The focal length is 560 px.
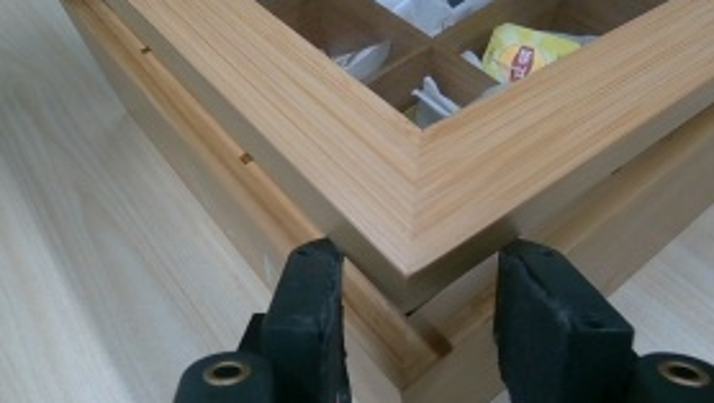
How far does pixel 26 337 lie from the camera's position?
22.0 centimetres

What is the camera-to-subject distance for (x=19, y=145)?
292mm

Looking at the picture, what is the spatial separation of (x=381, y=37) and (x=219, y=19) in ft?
0.225

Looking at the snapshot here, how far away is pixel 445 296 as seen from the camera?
0.101 m

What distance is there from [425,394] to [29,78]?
313 millimetres

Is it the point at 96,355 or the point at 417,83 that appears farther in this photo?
the point at 96,355

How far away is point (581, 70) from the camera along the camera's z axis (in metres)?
0.117

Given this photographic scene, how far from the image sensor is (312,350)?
70mm

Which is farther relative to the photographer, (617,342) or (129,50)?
(129,50)

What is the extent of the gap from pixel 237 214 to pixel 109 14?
102mm

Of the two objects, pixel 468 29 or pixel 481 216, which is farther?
pixel 468 29

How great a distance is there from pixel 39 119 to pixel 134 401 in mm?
179

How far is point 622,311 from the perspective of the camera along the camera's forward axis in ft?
0.641

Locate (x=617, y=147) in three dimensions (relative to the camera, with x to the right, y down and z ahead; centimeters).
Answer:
(4.8, -1.0, 10.2)

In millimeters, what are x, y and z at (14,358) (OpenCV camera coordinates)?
(-133, 61, 215)

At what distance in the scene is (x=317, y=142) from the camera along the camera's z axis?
0.106 m

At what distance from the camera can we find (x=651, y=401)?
6.2 cm

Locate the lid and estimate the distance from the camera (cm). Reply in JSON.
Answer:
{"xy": [432, 178], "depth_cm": 9.6}
